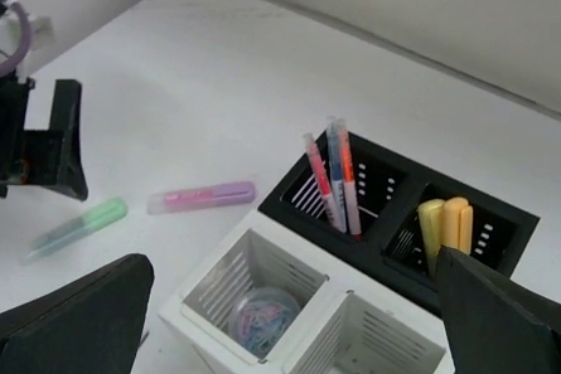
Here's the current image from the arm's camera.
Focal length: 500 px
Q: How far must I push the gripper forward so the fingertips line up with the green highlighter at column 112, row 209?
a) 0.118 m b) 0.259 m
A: b) 0.259 m
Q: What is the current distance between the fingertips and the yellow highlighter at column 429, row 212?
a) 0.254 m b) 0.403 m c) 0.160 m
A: a) 0.254 m
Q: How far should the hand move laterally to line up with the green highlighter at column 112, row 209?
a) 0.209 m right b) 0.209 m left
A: b) 0.209 m left
